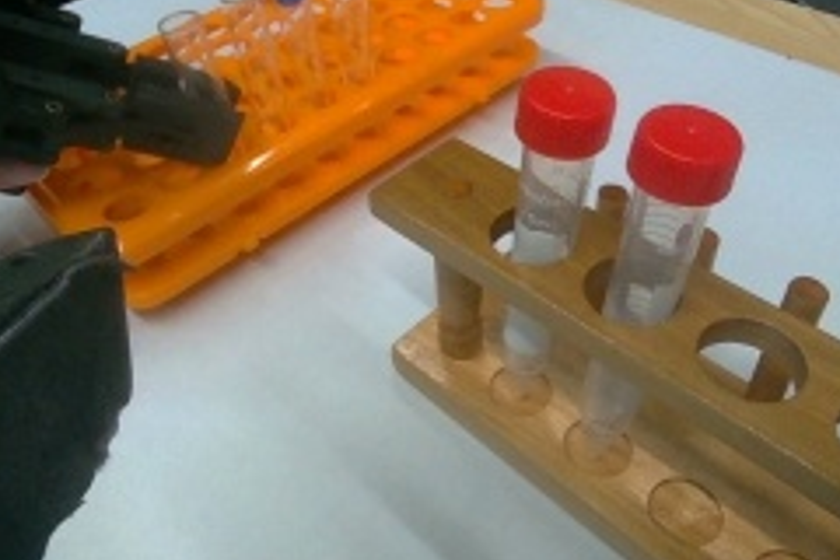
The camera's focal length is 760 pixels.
In a horizontally flipped, selfie-style version of this photo, is the red-capped test tube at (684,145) on the left or right?
A) left B) right
A)
Would swinging the camera right bring the orange rack at (190,215) closer to the middle of the image?
A) yes B) no
B)
Would the test x < width / 2 evaluate to true for the red-capped test tube?
A) yes B) no
B)
